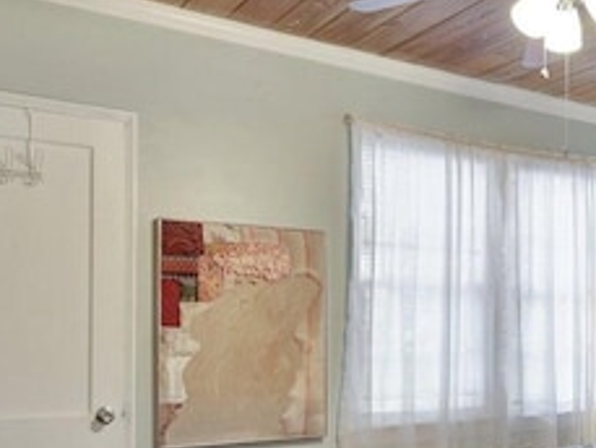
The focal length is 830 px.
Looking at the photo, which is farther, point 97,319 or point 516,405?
point 516,405

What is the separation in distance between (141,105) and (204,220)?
1.63ft

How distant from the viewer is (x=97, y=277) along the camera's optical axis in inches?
134

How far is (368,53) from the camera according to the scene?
3988mm

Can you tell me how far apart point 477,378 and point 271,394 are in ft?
3.54

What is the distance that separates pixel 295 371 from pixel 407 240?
2.73 feet

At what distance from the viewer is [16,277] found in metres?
3.30

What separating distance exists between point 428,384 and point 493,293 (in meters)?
0.59

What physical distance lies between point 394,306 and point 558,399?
1.12 metres

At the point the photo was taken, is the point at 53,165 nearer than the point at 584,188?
Yes

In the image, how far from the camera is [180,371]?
3487 millimetres

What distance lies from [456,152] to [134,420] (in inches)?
77.3

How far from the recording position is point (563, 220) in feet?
14.4

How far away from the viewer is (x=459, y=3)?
10.7 ft

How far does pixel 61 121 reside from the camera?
11.3 feet

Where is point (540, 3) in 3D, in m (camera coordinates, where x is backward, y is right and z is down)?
(-2.27, 0.66, -0.60)

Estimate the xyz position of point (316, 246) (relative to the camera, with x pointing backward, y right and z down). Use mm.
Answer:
(-3779, 95, 105)

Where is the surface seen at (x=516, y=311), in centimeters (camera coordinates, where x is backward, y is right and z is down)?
(-415, 113, 44)

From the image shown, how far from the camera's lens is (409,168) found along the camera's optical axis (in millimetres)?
4030

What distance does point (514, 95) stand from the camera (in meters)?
4.36

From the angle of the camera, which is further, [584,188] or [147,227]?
[584,188]
